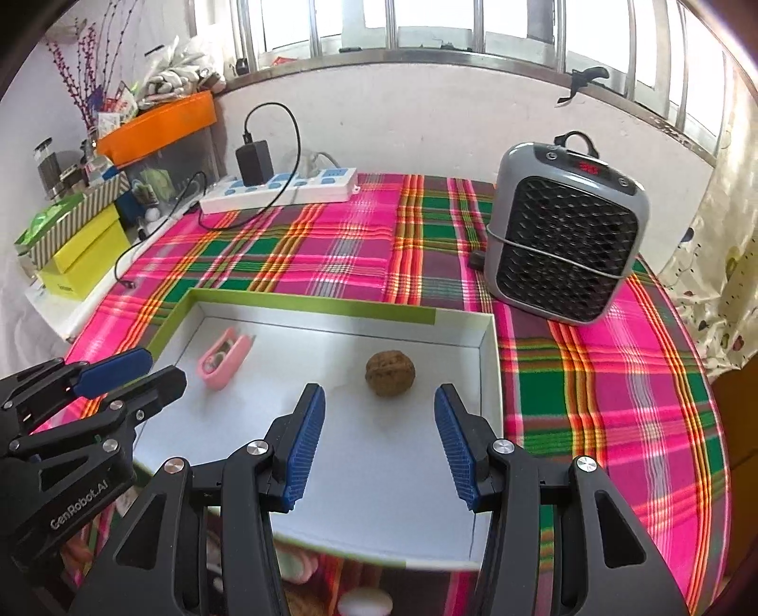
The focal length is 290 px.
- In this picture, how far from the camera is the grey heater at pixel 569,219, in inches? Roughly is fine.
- 6 in.
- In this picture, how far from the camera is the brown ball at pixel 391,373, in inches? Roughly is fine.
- 7 in.
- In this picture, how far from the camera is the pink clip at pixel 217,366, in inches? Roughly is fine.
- 7 in.
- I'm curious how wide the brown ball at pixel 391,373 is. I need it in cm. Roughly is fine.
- 3 cm.
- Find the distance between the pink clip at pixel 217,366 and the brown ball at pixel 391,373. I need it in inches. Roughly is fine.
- 5 in.
